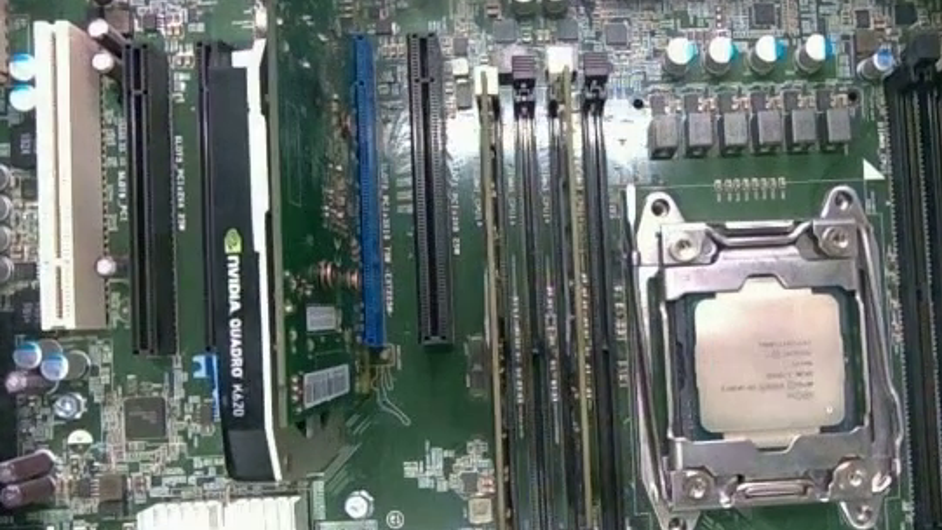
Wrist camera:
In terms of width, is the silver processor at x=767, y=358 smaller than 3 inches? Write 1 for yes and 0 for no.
1

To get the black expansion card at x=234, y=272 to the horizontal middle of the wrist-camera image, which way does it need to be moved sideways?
right

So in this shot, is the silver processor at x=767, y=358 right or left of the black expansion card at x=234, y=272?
right

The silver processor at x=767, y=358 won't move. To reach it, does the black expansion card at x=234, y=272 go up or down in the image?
down

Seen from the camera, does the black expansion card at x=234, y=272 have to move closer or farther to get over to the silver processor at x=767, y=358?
farther

